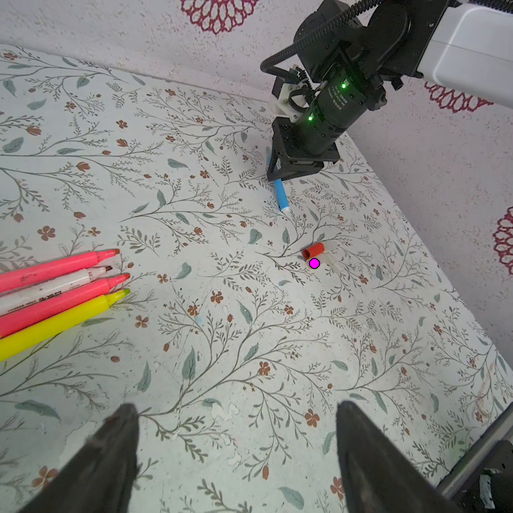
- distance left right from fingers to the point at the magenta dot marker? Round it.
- Roughly 0.12 m to the right for the point at the magenta dot marker.
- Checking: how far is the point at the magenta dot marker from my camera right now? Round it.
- Roughly 0.45 m from the viewpoint.
